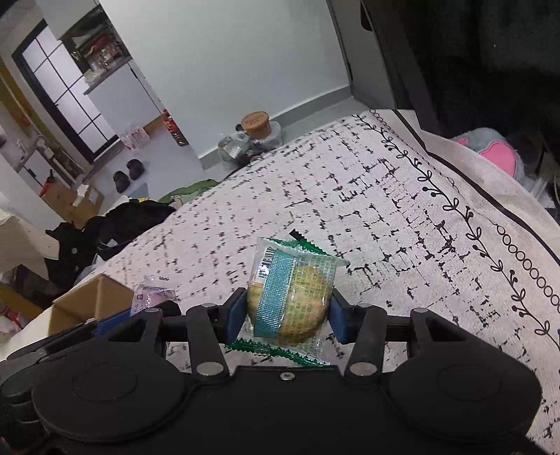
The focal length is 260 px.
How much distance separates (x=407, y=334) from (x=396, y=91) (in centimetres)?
37.9

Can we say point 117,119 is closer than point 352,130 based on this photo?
No

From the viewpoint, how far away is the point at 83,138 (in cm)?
220.9

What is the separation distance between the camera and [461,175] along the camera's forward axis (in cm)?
24.3

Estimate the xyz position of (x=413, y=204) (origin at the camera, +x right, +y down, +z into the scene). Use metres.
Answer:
(0.130, -0.027, 0.248)

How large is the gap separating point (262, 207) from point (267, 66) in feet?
3.494

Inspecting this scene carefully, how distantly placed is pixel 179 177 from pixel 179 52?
27.86 inches

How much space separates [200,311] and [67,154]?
3359 millimetres

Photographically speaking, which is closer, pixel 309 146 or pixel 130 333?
pixel 130 333

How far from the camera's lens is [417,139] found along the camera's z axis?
0.309 m

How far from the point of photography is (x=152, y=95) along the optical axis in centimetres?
188.9

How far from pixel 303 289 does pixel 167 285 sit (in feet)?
0.860

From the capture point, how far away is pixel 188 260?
1.081 ft

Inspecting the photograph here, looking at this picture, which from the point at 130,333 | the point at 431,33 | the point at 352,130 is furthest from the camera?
the point at 352,130

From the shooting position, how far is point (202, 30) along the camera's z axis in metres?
0.855

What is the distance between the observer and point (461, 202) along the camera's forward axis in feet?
0.704

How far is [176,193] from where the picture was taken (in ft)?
4.268

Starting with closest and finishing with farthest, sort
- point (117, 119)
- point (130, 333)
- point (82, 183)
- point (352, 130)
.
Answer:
point (130, 333), point (352, 130), point (117, 119), point (82, 183)

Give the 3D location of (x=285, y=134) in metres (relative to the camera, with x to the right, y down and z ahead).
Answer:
(-0.008, -0.489, 1.266)

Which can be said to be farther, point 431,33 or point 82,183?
point 82,183

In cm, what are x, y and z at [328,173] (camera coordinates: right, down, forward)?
(5.1, -7.2, 32.0)

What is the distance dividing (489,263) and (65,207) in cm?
217.8

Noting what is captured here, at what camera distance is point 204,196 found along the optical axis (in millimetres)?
392
